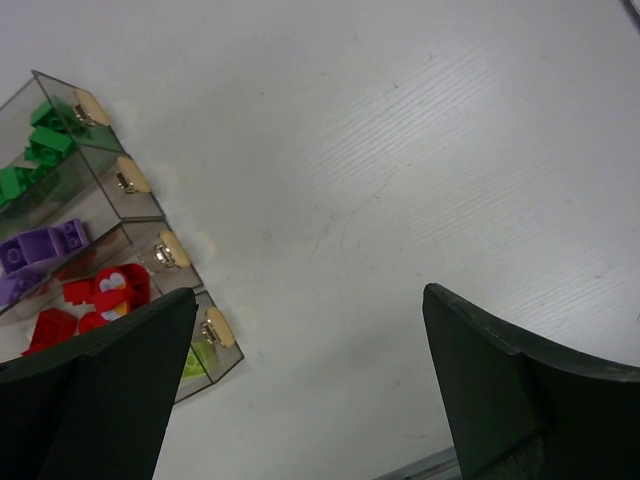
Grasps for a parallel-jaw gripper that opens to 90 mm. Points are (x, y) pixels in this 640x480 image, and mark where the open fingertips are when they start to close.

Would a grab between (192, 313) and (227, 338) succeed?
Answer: No

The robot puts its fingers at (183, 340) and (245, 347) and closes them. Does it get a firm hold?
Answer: Yes

